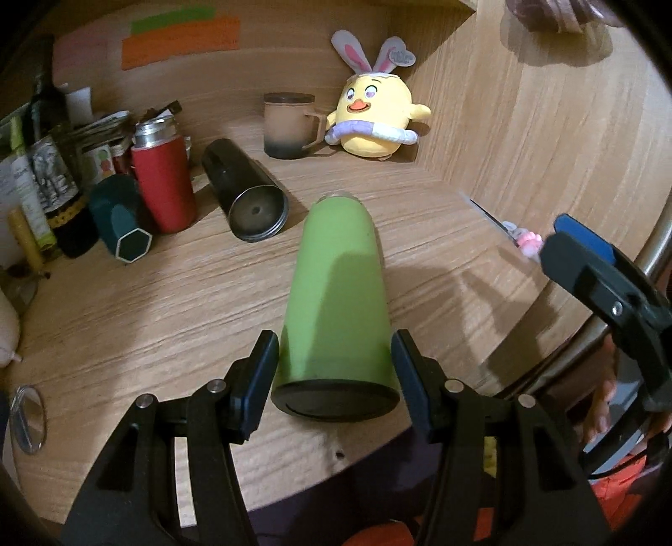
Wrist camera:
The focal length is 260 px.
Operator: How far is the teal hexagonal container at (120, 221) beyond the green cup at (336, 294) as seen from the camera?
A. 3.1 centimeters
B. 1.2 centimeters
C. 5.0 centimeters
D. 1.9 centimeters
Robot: C
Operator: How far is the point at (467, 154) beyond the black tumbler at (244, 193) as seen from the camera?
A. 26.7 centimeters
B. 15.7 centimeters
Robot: B
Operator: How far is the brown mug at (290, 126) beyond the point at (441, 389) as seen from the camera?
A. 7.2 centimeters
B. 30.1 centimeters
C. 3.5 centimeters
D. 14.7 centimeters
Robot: B
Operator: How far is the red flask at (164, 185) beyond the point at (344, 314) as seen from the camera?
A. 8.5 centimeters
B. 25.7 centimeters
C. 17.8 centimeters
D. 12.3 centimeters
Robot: A
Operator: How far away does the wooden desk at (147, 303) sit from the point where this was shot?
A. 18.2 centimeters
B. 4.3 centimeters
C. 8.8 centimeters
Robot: A
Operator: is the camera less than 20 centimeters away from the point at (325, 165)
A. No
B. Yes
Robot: A
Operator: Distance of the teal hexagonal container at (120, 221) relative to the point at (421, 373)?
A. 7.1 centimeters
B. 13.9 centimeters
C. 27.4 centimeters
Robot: C
